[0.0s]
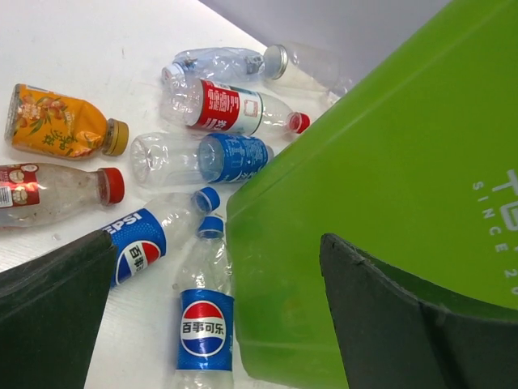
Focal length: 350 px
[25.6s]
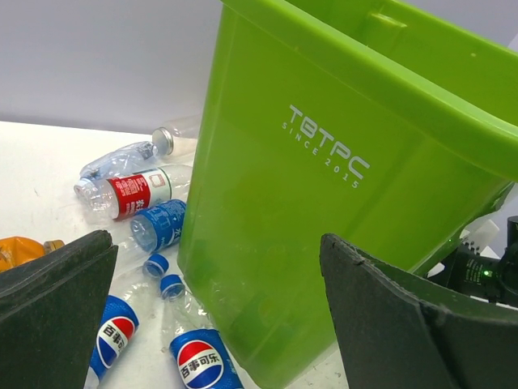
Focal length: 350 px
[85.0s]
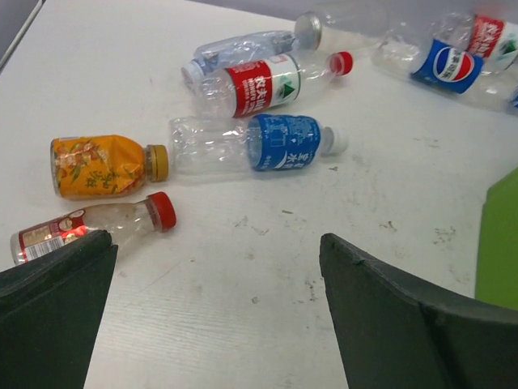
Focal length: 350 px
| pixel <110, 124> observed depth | 42.5 cm |
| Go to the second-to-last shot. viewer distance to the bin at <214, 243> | 40.3 cm |
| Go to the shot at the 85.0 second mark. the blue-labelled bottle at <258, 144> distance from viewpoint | 39.0 cm |
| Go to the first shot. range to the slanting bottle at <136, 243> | 33.0 cm |
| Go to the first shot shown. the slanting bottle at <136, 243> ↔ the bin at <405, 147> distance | 24.5 cm |
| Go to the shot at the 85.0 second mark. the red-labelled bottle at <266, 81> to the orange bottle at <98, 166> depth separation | 8.8 cm |
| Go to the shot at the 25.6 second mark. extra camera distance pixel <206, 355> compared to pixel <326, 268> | 22.9 cm |
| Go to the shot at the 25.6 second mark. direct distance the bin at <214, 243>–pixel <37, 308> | 32.0 cm |
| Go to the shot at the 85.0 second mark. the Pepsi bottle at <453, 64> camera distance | 52.3 cm |
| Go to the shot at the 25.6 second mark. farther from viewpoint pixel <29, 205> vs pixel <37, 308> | pixel <29, 205> |
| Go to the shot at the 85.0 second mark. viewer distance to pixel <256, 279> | 36.8 cm |
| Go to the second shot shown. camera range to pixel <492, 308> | 7.9 cm |
